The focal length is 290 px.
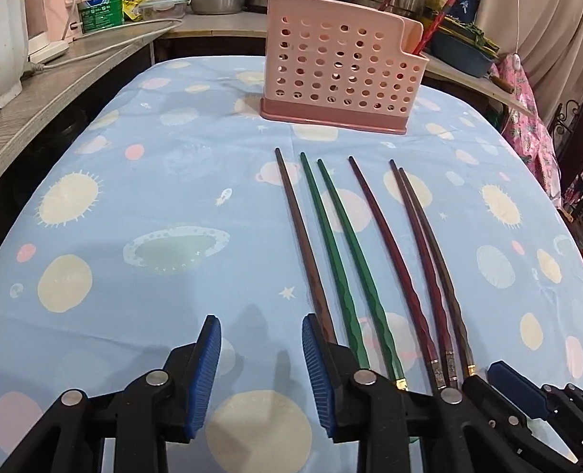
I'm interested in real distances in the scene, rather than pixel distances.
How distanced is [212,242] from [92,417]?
0.149 meters

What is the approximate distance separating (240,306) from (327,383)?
10.1cm

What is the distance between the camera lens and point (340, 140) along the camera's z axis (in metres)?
0.299

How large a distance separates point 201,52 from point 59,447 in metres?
0.751

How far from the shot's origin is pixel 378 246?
0.215 m

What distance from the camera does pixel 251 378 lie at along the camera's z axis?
14.4 cm

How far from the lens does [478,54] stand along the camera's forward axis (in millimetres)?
603

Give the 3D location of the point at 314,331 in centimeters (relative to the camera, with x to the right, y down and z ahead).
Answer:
(0.9, 3.6, 10.7)

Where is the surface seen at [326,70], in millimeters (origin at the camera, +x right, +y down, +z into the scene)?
(40, -173, 272)

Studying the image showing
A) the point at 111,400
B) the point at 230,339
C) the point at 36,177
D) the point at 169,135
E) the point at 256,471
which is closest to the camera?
the point at 111,400

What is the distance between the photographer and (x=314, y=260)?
0.197 metres

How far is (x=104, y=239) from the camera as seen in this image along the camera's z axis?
18.4 centimetres

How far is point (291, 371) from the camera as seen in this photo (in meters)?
0.150

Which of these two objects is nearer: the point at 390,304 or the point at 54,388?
the point at 54,388

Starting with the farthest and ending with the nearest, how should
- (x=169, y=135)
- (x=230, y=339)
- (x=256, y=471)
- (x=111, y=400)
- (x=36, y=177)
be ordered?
1. (x=36, y=177)
2. (x=169, y=135)
3. (x=230, y=339)
4. (x=256, y=471)
5. (x=111, y=400)

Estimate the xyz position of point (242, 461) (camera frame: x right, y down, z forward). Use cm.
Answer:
(-2.1, 11.2, 11.4)

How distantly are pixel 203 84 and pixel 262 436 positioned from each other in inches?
16.43

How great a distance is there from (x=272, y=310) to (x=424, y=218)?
15.7 cm

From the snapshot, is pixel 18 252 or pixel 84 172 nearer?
pixel 18 252

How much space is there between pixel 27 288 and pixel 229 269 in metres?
0.155

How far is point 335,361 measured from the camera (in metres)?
0.088

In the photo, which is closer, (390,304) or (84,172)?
(390,304)

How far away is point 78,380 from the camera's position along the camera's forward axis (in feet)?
0.396
